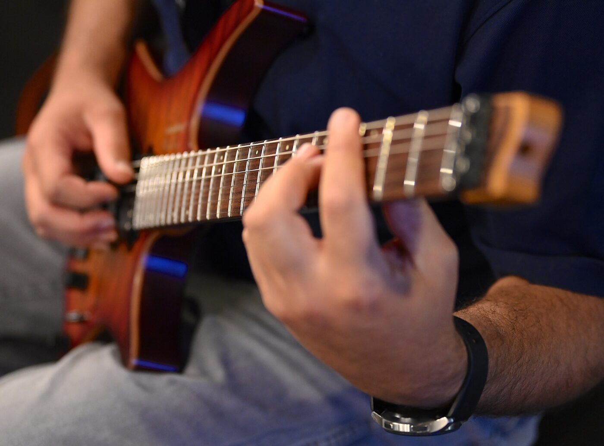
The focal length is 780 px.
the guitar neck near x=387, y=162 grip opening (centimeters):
4.4
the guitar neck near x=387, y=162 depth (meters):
0.461
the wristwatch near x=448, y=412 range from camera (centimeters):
53.9
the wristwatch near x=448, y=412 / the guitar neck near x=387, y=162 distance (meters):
0.191
